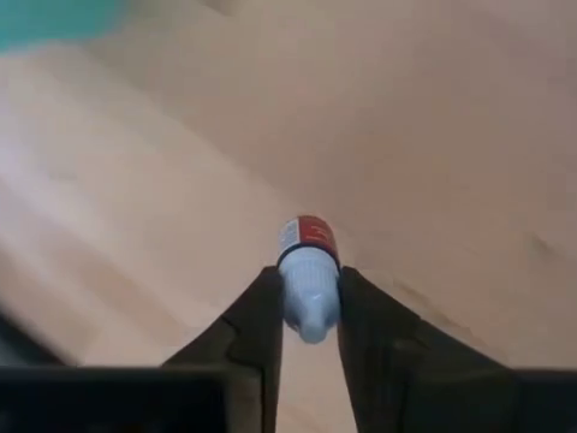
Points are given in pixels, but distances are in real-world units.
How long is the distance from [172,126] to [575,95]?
0.141 meters

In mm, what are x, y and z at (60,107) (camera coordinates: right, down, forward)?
(-105, -50, 176)

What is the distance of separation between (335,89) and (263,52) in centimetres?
3.0

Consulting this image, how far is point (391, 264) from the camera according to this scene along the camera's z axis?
0.503ft

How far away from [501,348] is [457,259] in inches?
1.60

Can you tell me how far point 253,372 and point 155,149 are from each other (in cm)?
13.4

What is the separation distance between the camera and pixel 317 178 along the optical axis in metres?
0.151

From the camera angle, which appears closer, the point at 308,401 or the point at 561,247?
the point at 561,247

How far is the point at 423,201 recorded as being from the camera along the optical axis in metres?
0.142

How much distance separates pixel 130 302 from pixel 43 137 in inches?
3.64

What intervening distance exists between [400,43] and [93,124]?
134mm

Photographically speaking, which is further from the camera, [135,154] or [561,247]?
[135,154]

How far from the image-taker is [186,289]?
0.189 meters

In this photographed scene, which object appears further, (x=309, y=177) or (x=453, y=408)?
(x=309, y=177)

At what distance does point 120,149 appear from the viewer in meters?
0.174

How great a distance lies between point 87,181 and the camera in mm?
185

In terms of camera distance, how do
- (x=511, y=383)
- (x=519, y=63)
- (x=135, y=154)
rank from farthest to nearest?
(x=135, y=154) → (x=519, y=63) → (x=511, y=383)

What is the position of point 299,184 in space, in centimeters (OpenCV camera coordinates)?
(0.4, -1.2, 15.4)

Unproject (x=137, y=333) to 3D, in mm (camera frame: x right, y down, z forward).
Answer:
(-82, 63, 209)

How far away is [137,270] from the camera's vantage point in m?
0.194

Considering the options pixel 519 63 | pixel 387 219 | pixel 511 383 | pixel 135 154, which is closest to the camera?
pixel 511 383

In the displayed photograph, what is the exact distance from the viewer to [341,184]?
14.9cm

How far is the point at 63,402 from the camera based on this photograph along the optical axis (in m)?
0.036
